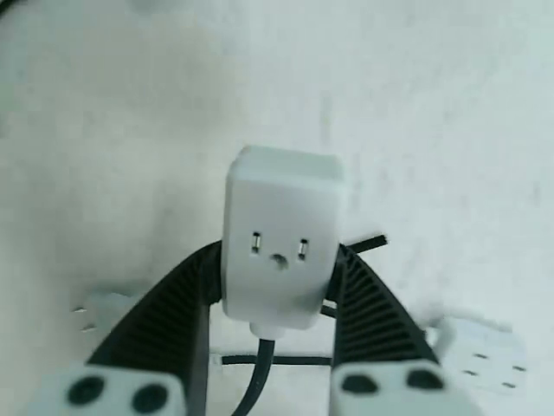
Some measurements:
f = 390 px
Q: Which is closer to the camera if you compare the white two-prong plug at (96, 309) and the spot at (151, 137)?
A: The spot at (151, 137).
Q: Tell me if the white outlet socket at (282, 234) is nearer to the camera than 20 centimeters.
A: Yes.
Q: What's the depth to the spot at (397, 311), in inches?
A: 3.8 inches.
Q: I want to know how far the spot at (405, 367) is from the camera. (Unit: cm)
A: 7.9 centimeters.
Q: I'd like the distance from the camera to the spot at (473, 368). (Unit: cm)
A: 21.8 centimeters.
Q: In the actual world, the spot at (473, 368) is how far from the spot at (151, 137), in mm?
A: 214 millimeters.
